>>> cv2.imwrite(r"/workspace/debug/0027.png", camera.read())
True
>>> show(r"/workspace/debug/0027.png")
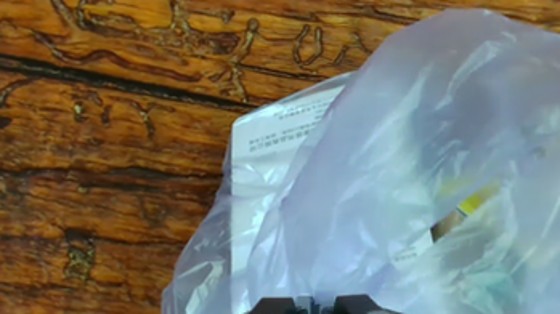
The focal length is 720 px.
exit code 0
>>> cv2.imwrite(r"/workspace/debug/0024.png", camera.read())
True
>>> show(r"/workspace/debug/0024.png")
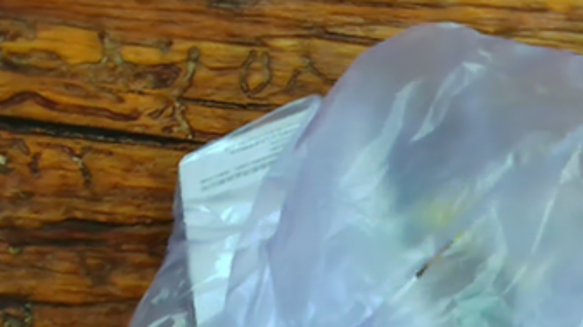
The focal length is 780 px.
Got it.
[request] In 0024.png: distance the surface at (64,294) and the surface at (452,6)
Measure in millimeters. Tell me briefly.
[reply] Around 273 millimeters, point to point.
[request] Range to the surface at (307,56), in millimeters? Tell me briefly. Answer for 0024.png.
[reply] Close to 447 millimeters.
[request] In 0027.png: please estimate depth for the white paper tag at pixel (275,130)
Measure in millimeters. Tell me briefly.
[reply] About 419 millimeters from the camera.
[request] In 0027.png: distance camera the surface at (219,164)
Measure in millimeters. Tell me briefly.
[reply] Estimated at 449 millimeters.
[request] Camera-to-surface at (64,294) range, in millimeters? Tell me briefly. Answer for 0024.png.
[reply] Around 437 millimeters.
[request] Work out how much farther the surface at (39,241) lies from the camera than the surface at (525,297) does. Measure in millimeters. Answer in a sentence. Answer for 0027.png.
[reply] The surface at (39,241) is 178 millimeters farther back.
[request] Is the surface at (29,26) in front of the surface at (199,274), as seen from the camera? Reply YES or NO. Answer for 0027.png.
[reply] NO
